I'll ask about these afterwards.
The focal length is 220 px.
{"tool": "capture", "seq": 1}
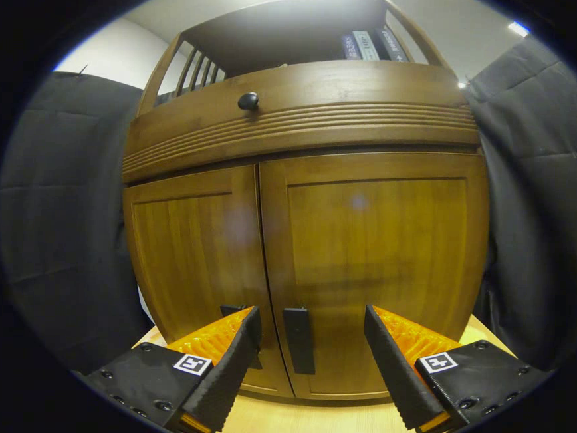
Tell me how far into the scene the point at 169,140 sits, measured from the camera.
I'd estimate 27.2 cm.
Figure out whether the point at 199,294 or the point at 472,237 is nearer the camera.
That would be the point at 472,237.
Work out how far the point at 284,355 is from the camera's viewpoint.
Somewhere near 26.1 cm.
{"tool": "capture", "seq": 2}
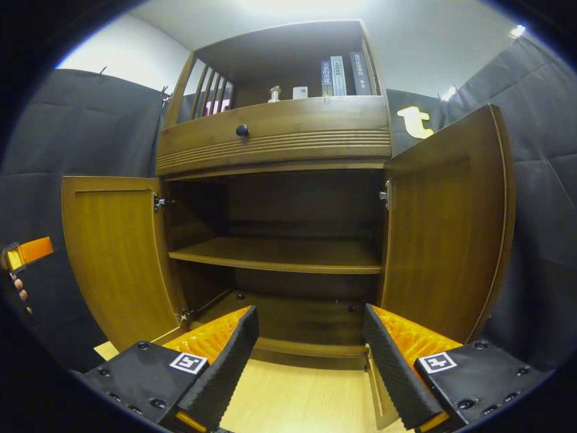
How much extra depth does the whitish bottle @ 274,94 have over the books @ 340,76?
15.2 cm behind.
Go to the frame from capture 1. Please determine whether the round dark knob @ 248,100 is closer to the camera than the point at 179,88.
yes
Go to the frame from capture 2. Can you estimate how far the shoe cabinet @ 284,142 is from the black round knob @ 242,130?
It's about 9.2 cm.
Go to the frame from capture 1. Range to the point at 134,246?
That's 30.6 cm.
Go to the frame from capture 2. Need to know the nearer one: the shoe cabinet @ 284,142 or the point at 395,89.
The shoe cabinet @ 284,142 is closest.
